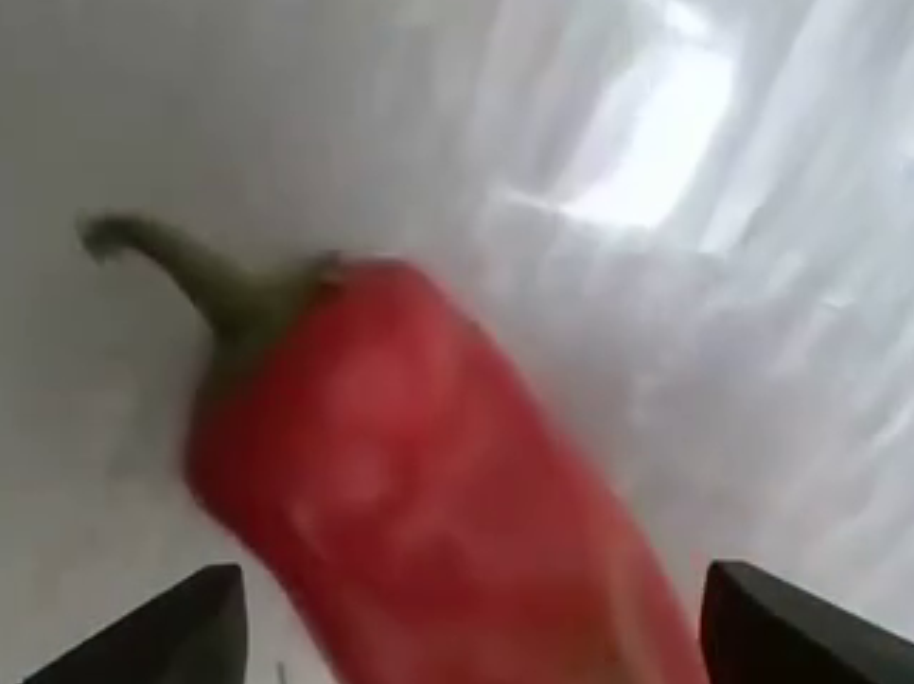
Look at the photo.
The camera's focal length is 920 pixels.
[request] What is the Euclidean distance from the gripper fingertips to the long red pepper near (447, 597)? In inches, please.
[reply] 0.2 in
